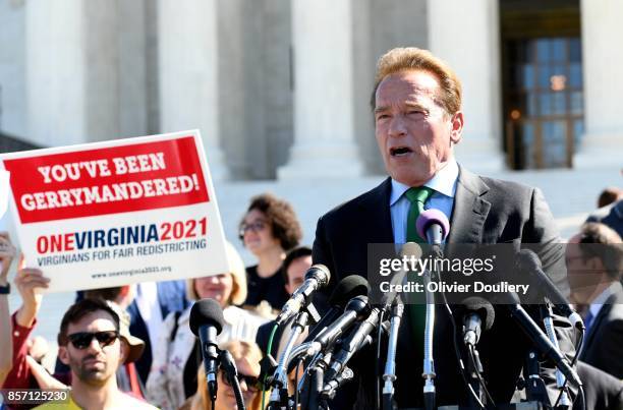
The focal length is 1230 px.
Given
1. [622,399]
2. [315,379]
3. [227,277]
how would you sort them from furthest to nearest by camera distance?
[227,277] > [622,399] > [315,379]

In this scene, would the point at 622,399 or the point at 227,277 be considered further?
the point at 227,277

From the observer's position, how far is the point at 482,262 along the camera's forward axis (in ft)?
17.7

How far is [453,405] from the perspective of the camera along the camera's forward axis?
488 centimetres

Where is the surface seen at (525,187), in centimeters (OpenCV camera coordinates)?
(100, -8, 573)

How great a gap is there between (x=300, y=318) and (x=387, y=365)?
494 mm

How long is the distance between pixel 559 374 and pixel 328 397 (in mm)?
947

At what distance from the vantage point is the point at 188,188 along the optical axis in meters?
8.84

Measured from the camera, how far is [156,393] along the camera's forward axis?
1006 centimetres

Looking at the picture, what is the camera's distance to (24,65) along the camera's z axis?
39.9 metres

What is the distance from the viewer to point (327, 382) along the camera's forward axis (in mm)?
4449

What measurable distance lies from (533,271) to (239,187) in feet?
93.3

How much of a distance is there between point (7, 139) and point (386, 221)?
30.1 m

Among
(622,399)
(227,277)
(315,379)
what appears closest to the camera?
(315,379)

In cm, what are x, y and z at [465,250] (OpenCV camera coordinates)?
(69, 20, 549)

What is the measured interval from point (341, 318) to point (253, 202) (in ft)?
25.2

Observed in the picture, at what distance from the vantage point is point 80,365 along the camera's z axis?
25.6ft

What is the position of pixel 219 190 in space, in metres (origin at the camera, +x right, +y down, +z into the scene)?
(-2.48, -0.38, 33.06)

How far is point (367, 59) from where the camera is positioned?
36.6 m

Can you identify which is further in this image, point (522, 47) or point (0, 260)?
point (522, 47)

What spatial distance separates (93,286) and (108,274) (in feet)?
0.56

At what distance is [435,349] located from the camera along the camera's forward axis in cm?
545

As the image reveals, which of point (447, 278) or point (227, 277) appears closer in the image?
point (447, 278)
